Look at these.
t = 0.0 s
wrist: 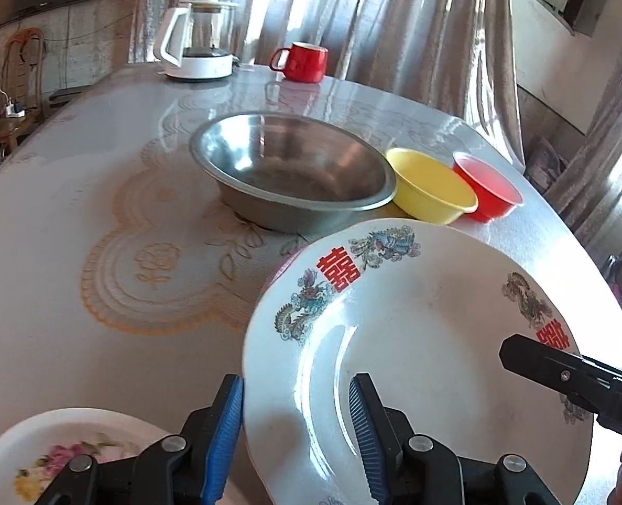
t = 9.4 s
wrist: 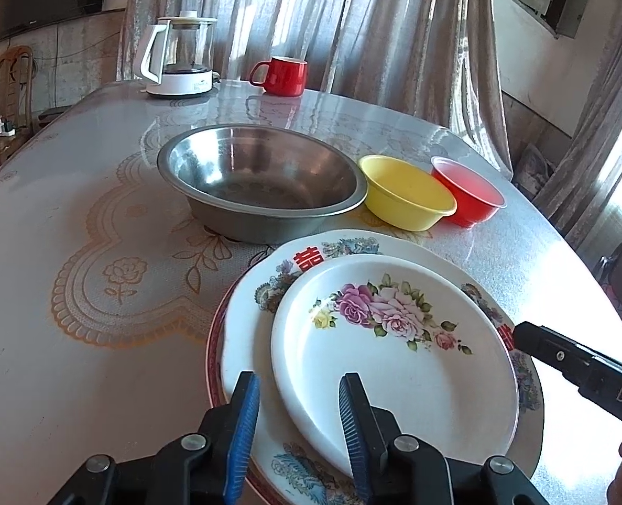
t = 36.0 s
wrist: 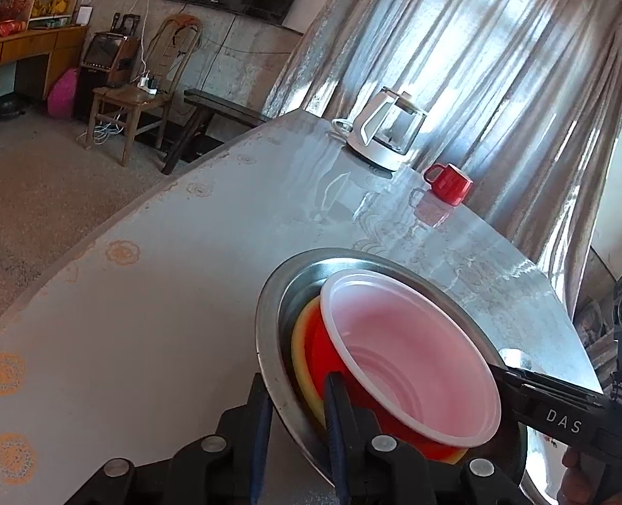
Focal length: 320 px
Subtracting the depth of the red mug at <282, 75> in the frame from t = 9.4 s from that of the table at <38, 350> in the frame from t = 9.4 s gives -48.5 centimeters.
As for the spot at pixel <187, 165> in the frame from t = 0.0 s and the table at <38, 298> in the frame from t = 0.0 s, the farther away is the spot at pixel <187, 165> in the frame from t = 0.0 s.
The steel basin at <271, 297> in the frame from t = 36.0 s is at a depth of 14.8 centimeters.
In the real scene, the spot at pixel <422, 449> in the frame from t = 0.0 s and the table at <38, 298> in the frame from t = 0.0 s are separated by 23.5 centimeters, point to point.
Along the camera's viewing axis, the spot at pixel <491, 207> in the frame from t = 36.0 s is 172.8 centimeters out.
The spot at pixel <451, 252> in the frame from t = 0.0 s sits 18.7 centimeters from the camera.
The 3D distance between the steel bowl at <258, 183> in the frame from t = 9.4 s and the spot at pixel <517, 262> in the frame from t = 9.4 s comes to 33.8 centimeters.
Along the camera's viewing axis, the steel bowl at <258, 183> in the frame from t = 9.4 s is 30.4 centimeters out.
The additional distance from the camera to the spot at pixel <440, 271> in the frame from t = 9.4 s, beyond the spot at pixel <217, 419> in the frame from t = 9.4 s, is 13.9 centimeters.
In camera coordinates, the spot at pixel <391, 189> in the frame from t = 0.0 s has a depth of 25.0 centimeters.
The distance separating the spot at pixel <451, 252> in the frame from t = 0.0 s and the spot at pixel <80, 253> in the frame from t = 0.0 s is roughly 25.8 centimeters.
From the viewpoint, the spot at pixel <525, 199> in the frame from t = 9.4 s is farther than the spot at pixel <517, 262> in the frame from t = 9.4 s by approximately 23.9 centimeters.
